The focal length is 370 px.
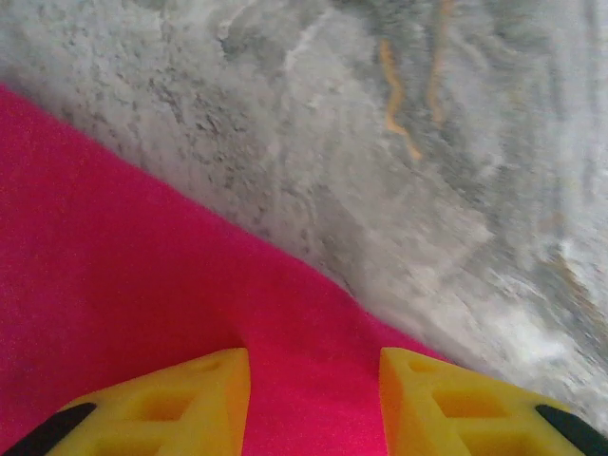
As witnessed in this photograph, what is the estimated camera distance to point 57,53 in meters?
0.067

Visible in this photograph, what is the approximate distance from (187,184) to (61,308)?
0.036 meters

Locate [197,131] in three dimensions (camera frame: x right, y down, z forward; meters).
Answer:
(-0.023, -0.020, 0.077)

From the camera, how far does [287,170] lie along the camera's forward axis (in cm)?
8.4

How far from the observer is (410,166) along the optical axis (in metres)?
0.091

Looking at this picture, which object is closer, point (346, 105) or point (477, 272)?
point (346, 105)

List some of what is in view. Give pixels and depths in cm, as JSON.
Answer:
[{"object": "cloth", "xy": [114, 266], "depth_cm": 7.6}]

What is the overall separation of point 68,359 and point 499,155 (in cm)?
11.3

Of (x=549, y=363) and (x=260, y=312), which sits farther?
(x=549, y=363)

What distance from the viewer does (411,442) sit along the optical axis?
6.6 centimetres

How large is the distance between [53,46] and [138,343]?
6.1cm

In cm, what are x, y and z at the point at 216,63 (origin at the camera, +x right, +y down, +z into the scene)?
(-1.8, -3.3, 7.4)

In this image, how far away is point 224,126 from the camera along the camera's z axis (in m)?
0.078

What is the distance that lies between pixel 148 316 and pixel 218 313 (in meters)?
0.015

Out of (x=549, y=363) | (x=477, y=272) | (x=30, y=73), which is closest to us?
(x=30, y=73)

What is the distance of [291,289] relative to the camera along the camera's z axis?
8.8cm

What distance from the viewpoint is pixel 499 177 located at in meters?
0.098

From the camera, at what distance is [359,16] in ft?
0.253
